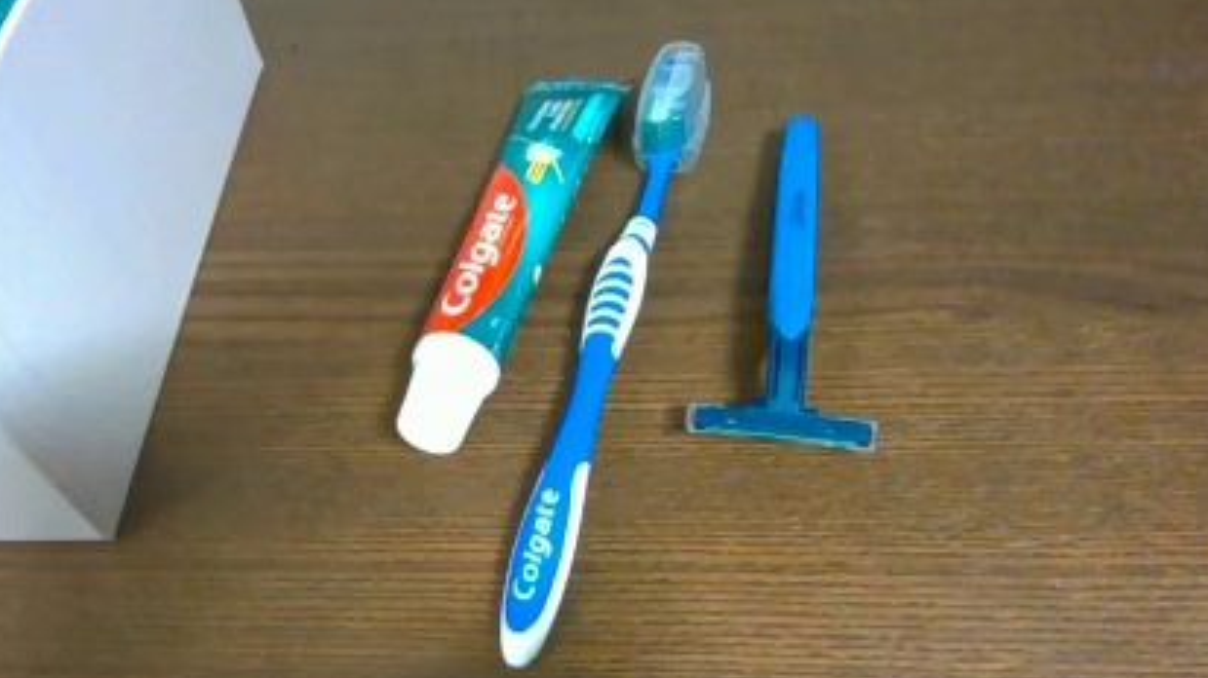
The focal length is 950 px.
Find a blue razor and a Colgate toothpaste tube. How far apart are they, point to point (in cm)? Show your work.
Blue razor: pixel (779, 422), depth ≈ 22.4 cm
Colgate toothpaste tube: pixel (571, 106), depth ≈ 28.9 cm
Difference across the image ≈ 10.8 cm
Depth difference = 28.9 - 22.4 = 6.5 cm
Straight-line distance = √(difference across the image² + depth difference²) = √(10.8² + 6.5²) = 12.6 cm
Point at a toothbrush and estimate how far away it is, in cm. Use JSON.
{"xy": [674, 97], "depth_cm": 27.1}
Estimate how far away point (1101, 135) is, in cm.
27.6
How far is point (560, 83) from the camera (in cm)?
31.5
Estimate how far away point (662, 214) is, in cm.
27.6
